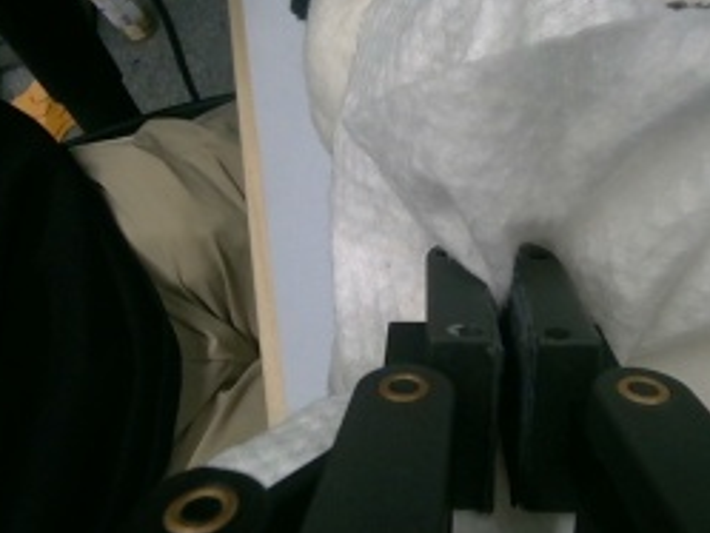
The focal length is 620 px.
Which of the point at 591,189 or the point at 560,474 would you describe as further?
the point at 591,189

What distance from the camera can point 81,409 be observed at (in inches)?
12.29

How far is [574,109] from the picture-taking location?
0.09 meters

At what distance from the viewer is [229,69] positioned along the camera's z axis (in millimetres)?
1171

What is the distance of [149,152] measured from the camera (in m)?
0.39

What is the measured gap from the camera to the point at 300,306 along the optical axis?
0.789ft

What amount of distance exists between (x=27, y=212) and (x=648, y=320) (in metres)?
0.32

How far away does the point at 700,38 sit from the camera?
3.42 inches

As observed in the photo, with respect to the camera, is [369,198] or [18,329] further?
[18,329]

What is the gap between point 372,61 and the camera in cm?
11.8

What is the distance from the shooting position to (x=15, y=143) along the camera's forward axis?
0.36 metres

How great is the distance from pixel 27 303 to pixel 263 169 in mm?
138

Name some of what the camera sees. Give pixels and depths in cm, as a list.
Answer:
- white sheet [620, 143]: 9.3 cm

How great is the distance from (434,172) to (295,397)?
15.0 centimetres

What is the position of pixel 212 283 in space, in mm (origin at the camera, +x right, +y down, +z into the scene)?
(-84, 10, 382)

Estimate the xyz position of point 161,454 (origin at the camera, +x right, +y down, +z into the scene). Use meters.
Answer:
(-0.101, 0.099, 0.343)

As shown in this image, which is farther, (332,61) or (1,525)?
(1,525)

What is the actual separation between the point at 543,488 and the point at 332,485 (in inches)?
1.35
